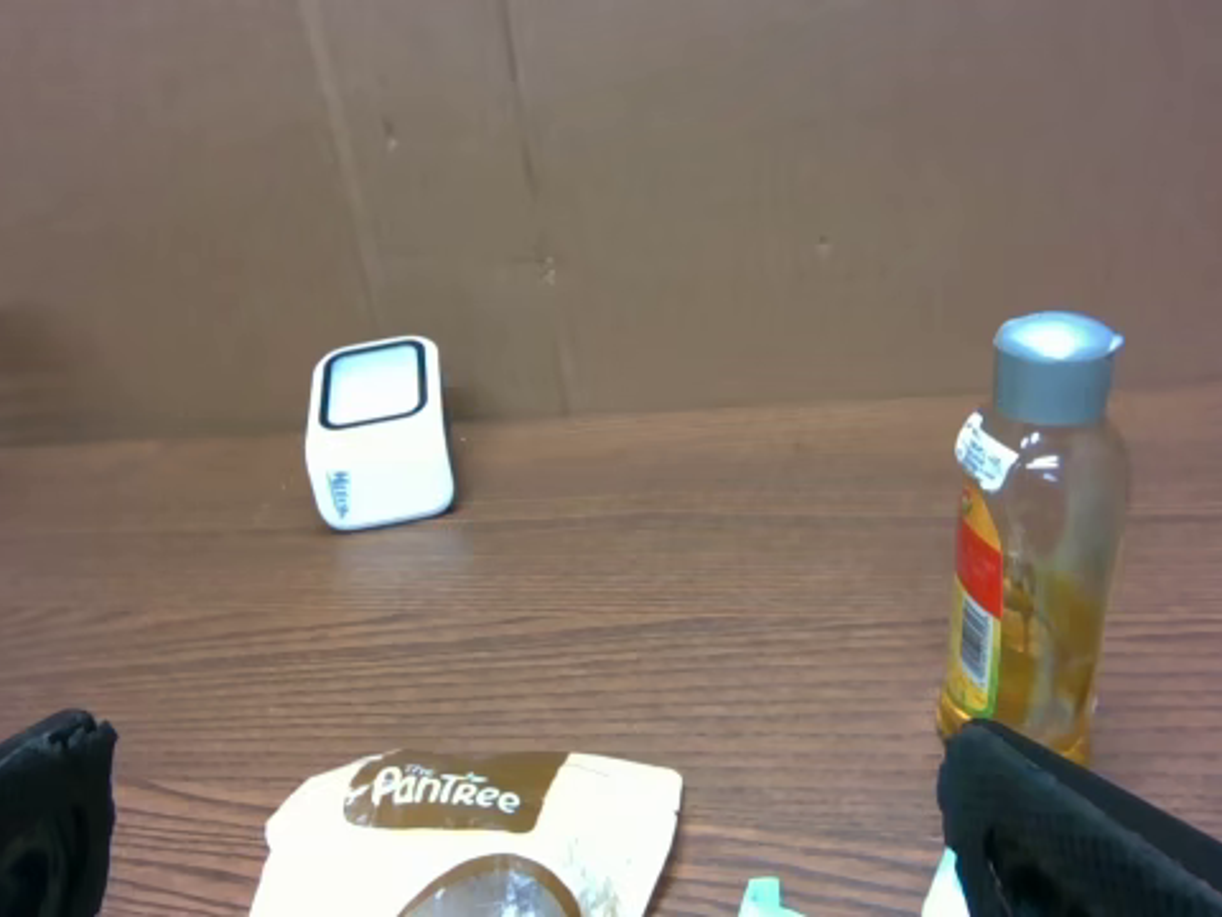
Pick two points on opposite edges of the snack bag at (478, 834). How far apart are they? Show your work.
True span ≈ 14.5 cm
Endpoints: (266, 834), (673, 834)
Span in the image = 673 - 266 = 407 px
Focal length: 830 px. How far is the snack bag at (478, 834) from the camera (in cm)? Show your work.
Depth = focal length * true span / span in the image = 830 * 14.5 / 407 = 29.6 cm
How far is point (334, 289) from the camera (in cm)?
65.8
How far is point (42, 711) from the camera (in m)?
0.418
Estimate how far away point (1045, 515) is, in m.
0.244
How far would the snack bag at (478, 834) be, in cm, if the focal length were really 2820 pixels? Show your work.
Depth = focal length * true span / span in the image = 2820 * 14.5 / 407 = 100.5 cm
